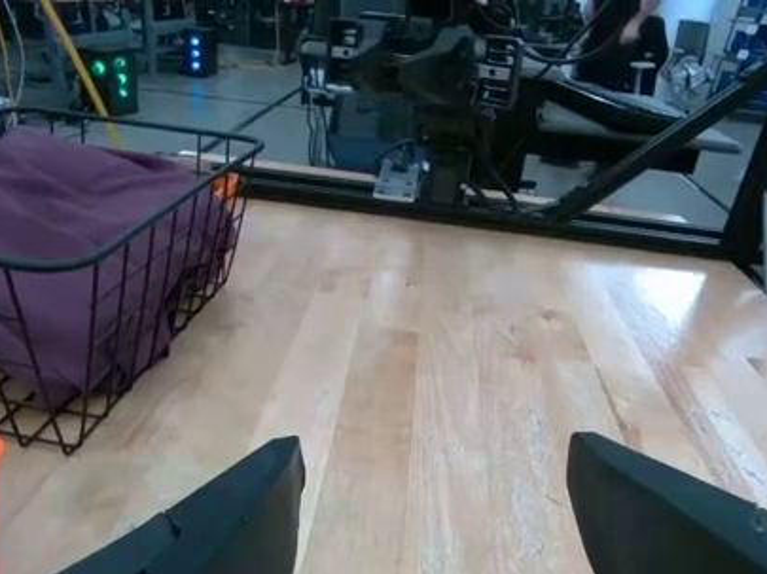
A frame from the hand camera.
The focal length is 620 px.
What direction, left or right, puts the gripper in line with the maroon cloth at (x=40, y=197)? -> left
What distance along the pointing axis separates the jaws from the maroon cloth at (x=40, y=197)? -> 33cm
